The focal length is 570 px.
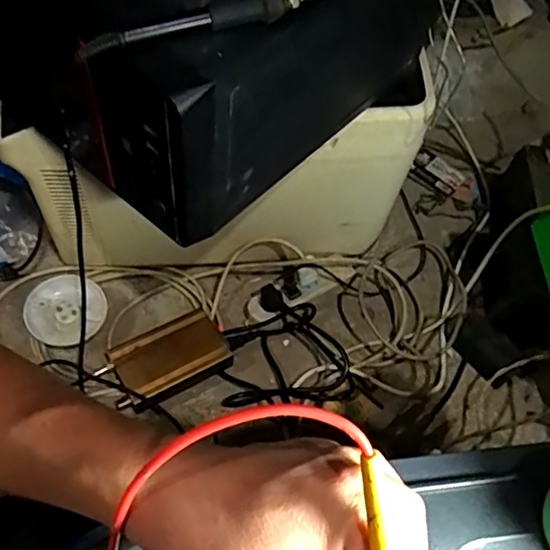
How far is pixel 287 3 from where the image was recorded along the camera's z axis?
396 mm

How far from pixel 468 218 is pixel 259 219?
386 millimetres

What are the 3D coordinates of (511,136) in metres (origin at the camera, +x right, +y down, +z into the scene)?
(0.422, -0.247, 1.045)

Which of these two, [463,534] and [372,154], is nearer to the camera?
[463,534]

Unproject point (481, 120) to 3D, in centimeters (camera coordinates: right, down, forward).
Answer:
(36.7, -27.5, 104.2)

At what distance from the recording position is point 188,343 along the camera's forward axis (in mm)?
751

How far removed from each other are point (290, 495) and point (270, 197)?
0.554 meters

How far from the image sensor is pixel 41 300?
768 mm

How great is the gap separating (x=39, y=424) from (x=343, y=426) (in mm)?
123

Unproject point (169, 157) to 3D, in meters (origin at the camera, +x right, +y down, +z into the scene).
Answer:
(-0.078, -0.087, 0.422)

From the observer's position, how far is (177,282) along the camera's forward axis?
2.832ft

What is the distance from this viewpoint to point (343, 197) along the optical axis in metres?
0.741

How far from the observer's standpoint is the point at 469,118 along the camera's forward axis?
1.036 meters

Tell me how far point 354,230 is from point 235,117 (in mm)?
437

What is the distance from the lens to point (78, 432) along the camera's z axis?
0.213 m

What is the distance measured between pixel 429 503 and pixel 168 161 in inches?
11.51

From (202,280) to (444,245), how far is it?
385 millimetres

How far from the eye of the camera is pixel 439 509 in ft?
0.888

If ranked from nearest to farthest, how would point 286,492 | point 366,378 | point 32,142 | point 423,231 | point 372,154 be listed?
point 286,492 < point 32,142 < point 372,154 < point 366,378 < point 423,231

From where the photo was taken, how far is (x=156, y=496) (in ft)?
0.674

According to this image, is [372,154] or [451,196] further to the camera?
[451,196]

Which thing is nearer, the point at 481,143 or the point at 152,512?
the point at 152,512

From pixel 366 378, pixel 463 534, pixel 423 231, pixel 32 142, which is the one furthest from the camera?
pixel 423 231
